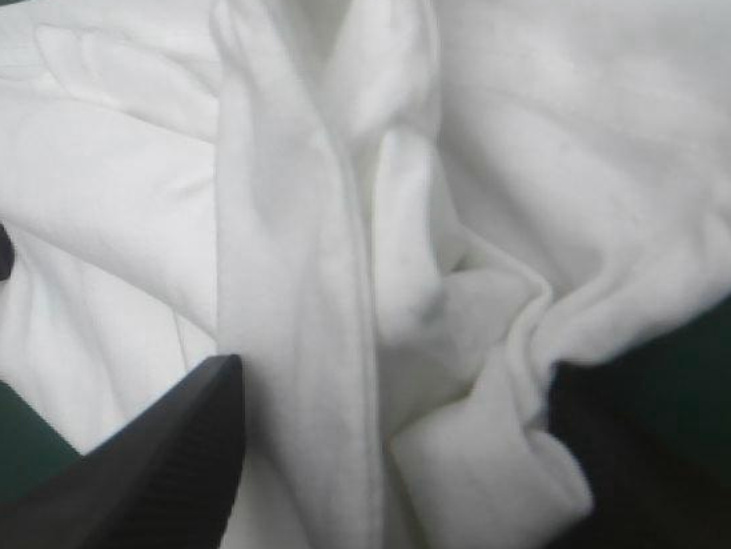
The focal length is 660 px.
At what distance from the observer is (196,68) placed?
16.7cm

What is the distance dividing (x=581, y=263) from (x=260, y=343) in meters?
0.06

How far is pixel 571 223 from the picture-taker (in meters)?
0.11

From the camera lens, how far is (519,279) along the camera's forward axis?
113 millimetres

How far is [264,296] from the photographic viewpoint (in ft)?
0.40

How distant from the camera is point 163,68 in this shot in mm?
168

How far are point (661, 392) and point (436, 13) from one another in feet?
0.25

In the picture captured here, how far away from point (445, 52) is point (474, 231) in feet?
0.11

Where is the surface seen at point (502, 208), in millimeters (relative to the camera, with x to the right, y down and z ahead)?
(25, -12, 117)

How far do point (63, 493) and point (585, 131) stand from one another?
92 millimetres

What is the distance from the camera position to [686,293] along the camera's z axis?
9.8 centimetres

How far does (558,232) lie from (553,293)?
11 millimetres

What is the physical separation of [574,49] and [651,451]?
0.06 metres

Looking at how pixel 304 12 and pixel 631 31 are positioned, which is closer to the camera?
pixel 631 31

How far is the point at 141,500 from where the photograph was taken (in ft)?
0.25

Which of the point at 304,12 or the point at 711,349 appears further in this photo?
the point at 304,12

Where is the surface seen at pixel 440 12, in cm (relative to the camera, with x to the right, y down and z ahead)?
(1.4, -4.9, 12.0)

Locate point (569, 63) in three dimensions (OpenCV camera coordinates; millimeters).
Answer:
(35, -36, 110)

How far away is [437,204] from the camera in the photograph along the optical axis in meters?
0.11

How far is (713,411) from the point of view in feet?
0.34
